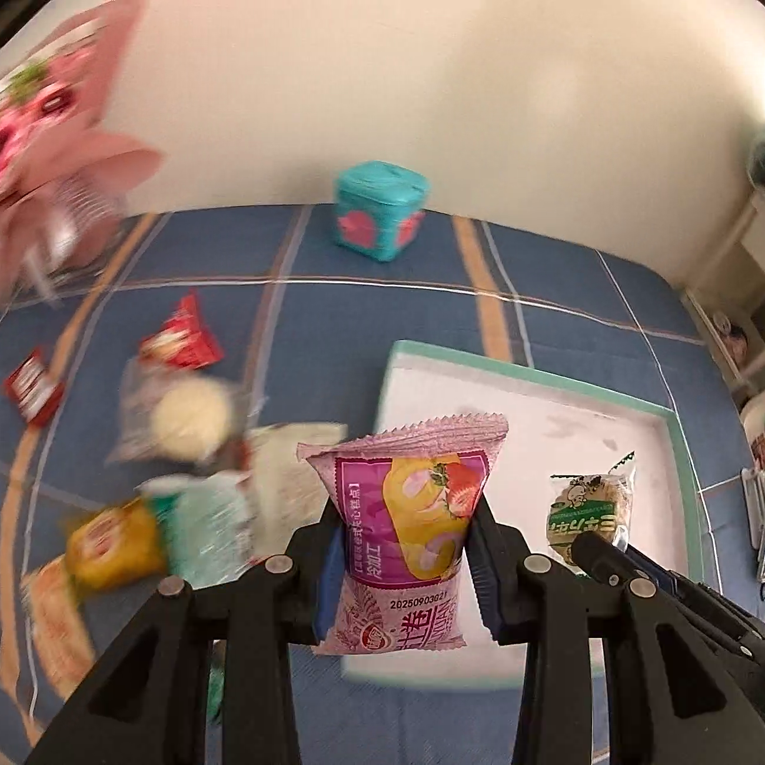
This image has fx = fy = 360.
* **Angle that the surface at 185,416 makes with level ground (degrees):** 18
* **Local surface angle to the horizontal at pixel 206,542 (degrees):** 59
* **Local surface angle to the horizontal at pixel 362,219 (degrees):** 87
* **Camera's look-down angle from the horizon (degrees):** 56
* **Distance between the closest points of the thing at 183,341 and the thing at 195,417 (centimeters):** 1.9
